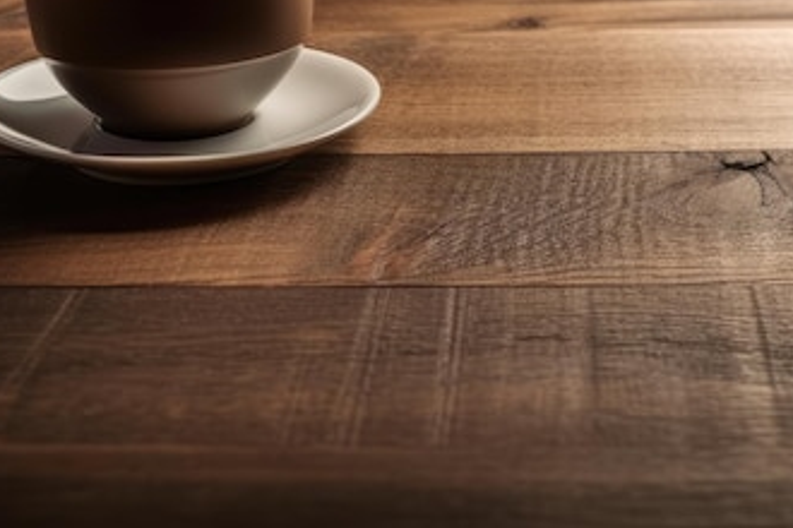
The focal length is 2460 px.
Guess how far the brown ceramic cup @ (169, 18) is from the lens.
A. 0.413 m B. 0.792 m
B.
Checking: how far is the cup base @ (174, 94) from my camera right now?
A. 0.807 m B. 2.203 m C. 3.640 m D. 1.334 m
A.
what depth is the white saucer @ (205, 159) at
A. 1.640 m B. 0.782 m
B.
